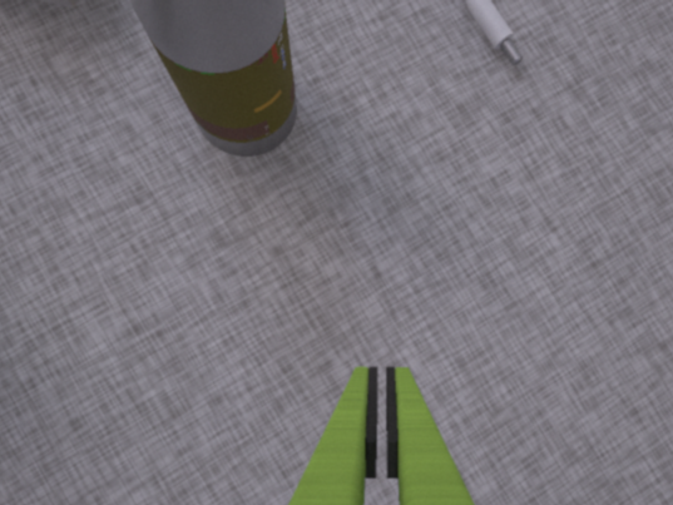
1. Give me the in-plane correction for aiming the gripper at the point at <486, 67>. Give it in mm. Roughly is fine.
right: 47, up: 82
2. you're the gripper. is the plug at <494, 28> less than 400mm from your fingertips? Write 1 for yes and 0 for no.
1
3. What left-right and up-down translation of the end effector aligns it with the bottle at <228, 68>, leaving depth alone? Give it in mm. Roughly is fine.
left: 45, up: 72
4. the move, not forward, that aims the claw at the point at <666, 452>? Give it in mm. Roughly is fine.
right: 120, down: 76
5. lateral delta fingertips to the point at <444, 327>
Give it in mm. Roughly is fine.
right: 26
